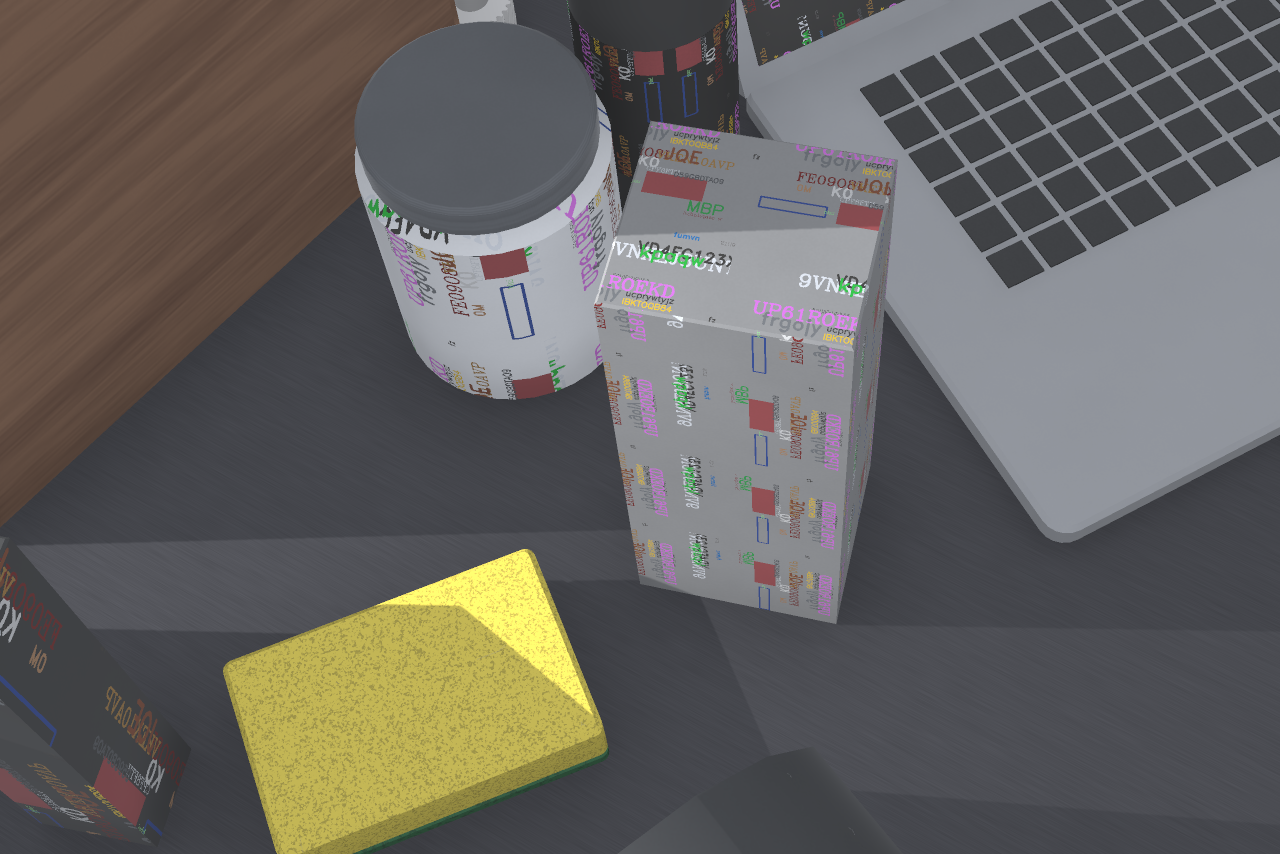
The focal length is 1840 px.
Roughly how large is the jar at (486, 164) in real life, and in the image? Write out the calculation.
Actual size ~ 14.2 cm
Endpoints: (441, 28), (562, 388)
Apparent size = sqrt((562 - 441)**2 + (388 - 28)**2) = 380 px
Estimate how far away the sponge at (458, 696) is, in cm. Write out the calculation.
Actual size ~ 11.3 cm
Endpoints: (253, 775), (573, 652)
Apparent size = sqrt((573 - 253)**2 + (775 - 652)**2) = 343 px
Depth = focal length * actual size / apparent size = 1840 * 11.3 / 343 = 60.6 cm
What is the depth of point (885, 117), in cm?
74.3
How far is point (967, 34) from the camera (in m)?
0.760
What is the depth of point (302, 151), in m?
0.708
